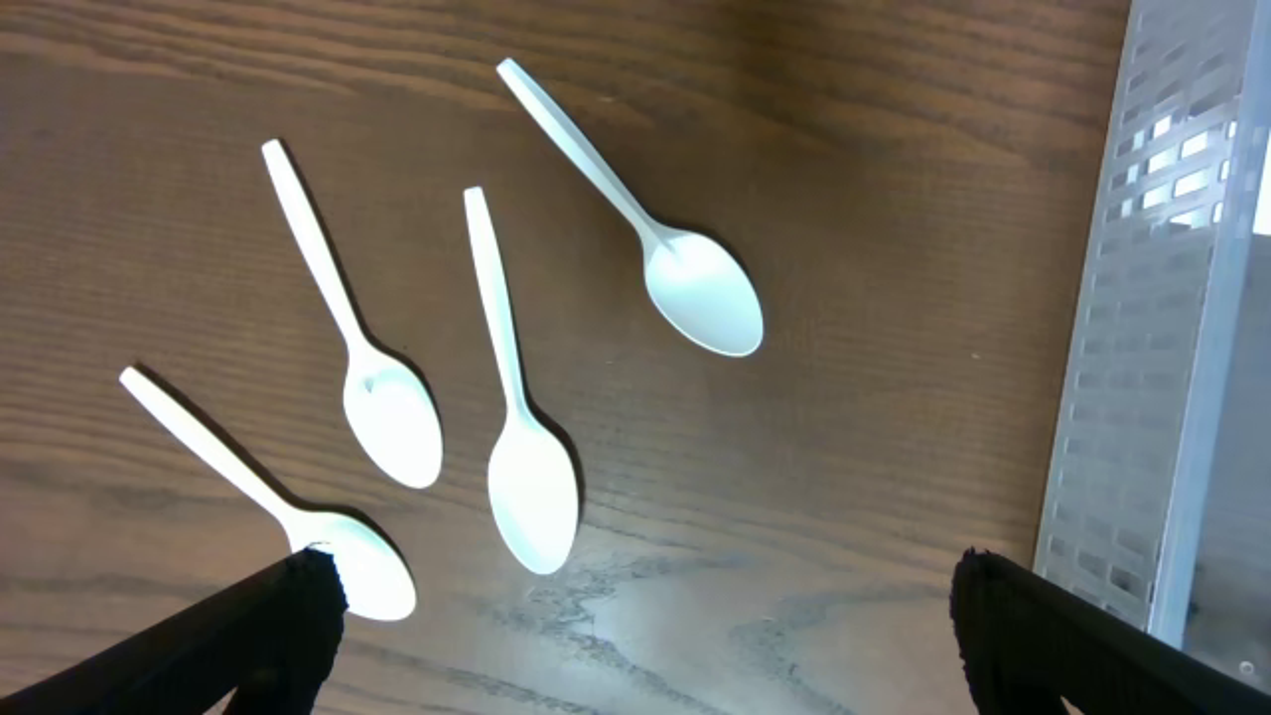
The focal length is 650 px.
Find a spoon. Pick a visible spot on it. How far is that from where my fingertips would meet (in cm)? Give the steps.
Where the fingertips would meet: pixel (634, 587), depth ~ 9.5 cm
Spoon: pixel (390, 410), depth ~ 28.3 cm
Ahead = object depth - fingertip depth = 28.3 - 9.5 = 18.8 cm
Right of the fingertips ~ -10.9 cm
Down from the fingertips ~ -1.1 cm
Distance = sqrt(ahead**2 + right**2 + down**2) = sqrt(18.8**2 + (-10.9)**2 + (-1.1)**2) = 21.8 cm
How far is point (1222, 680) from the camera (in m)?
0.06
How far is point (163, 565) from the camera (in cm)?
28.9
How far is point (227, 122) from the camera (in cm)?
29.0
